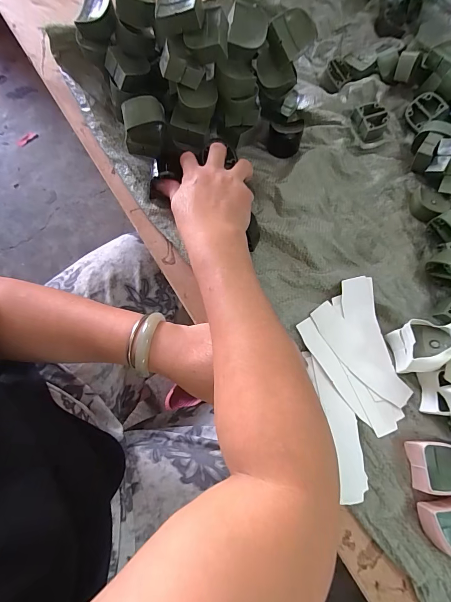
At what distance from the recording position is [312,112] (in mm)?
478

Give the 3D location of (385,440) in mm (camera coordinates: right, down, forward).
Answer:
(165, 144, 357)

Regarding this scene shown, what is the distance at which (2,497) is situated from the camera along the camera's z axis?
21.6cm

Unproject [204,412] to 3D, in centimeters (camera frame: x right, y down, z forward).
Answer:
(-3.7, 18.3, 55.4)

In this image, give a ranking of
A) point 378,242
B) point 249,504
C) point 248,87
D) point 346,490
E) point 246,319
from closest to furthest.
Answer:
point 249,504 < point 246,319 < point 346,490 < point 248,87 < point 378,242

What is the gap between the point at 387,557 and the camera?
1.079ft

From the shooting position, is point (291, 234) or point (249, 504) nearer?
point (249, 504)

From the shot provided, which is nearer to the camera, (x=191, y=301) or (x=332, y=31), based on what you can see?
(x=191, y=301)

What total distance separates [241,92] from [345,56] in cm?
23.4

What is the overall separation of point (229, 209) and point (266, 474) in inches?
9.47

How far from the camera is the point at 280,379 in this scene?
0.798 ft

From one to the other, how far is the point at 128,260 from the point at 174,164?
0.553 feet

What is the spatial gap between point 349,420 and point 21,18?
750 millimetres

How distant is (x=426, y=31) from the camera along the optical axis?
22.18 inches

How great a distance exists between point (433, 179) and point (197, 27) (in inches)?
13.95

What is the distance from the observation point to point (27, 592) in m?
0.182

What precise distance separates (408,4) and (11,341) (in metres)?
0.778

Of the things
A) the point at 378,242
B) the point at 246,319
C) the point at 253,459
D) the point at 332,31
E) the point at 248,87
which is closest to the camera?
the point at 253,459

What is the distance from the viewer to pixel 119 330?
35.3 centimetres

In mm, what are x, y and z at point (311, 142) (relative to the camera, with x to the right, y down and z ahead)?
(118, -224, 472)

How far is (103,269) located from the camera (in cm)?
51.7

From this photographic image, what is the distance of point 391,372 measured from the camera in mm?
382

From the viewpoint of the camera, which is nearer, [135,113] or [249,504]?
[249,504]
